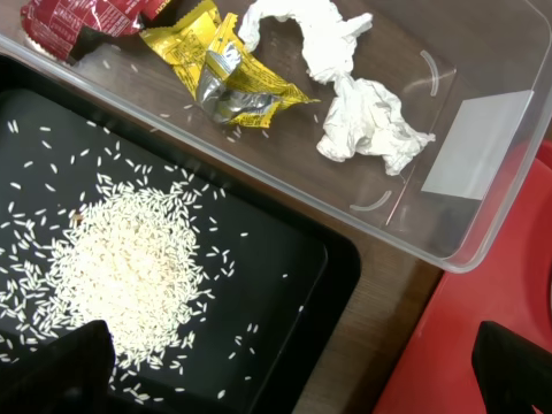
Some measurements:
### Which is nearest the camera out of point (24, 254) and point (248, 378)?
point (24, 254)

### Using depth, how far is point (24, 254) from point (317, 142) in cm?
21.4

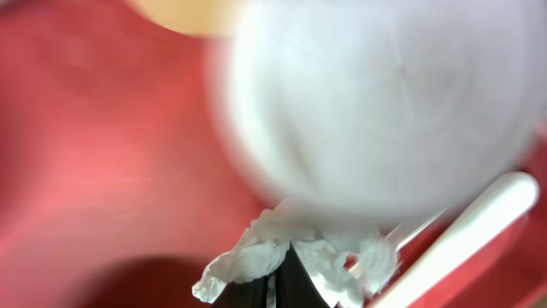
### Which is nearest the camera out of point (269, 245) and point (140, 190)?
point (269, 245)

### Using depth, how far is point (110, 20) from point (230, 93) in cm?
5.6

